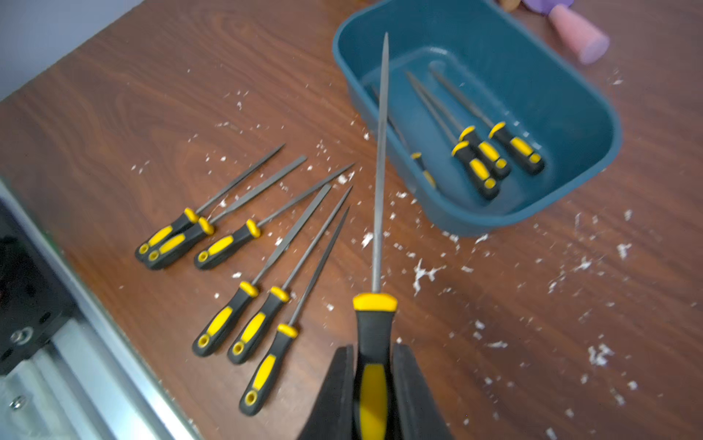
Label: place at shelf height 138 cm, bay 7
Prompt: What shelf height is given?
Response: The shelf height given is 138 cm.

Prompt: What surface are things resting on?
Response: A brown wood-look surface

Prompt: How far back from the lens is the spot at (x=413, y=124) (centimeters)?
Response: 28.9

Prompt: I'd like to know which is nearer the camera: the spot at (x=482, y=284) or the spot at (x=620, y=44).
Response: spot at (x=482, y=284)

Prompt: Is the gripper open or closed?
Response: Closed on a tool's handle

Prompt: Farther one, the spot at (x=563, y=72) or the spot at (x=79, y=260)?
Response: spot at (x=79, y=260)

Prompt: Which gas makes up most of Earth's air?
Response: Nitrogen

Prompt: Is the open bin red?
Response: No, it's blue-teal

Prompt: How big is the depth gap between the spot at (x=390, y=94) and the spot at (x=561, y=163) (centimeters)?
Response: 7.5

